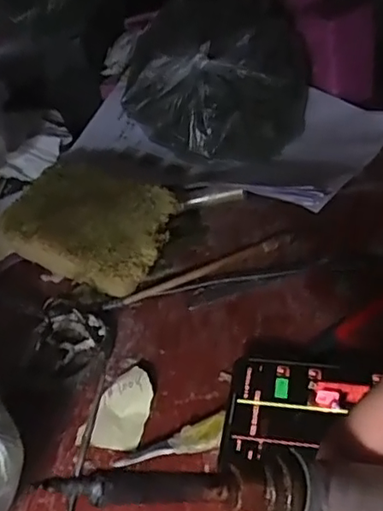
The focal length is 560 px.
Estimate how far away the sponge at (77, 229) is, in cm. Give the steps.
Edge pixels: (12, 203), (157, 259)
Physical span ≈ 12.8 cm
Apparent span = √((157 - 12)² + (259 - 203)²) = 155 px
Distance = focal length × physical span / apparent span = 560 × 12.8 / 155 = 46.2 cm
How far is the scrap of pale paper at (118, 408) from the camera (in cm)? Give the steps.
Edge pixels: (136, 365), (114, 451)
Physical span ≈ 5.5 cm
Apparent span = √((136 - 114)² + (451 - 365)²) = 89 px
Distance = focal length × physical span / apparent span = 560 × 5.5 / 89 = 34.6 cm
